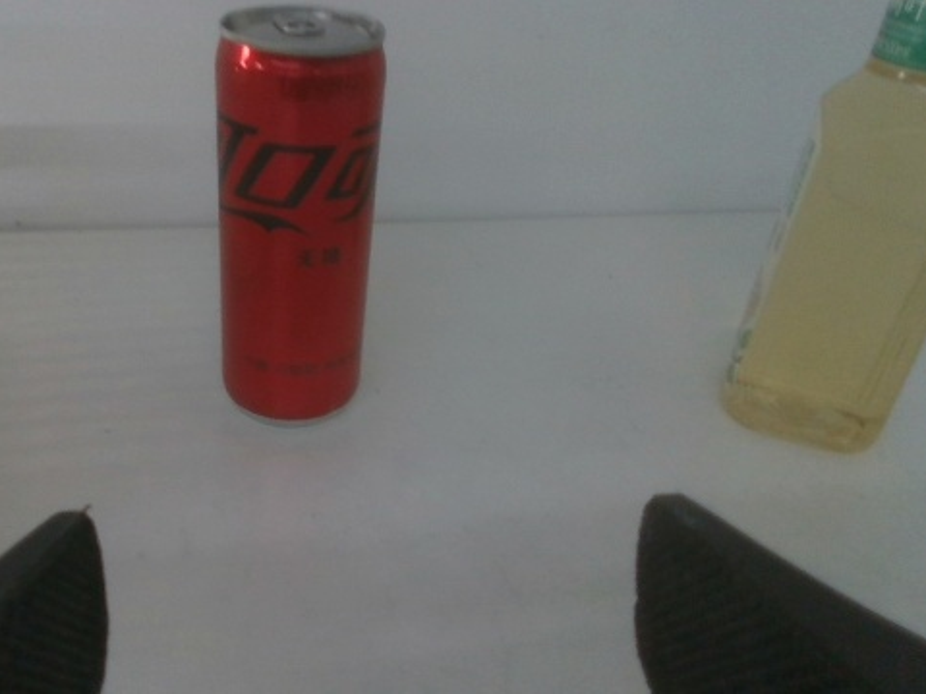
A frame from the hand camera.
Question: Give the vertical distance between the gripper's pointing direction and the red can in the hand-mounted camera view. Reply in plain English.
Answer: In the gripper frame, the red can's up/down displacement from the approach line is 0.2 in up.

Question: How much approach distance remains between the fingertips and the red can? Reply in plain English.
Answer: Counting only the direction the gripper points, the red can is ahead of the jaw tips by 7.2 in.

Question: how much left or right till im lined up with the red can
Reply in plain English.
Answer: The sideways correction needed to align the end effector with the red can is 0.6 in to the left.

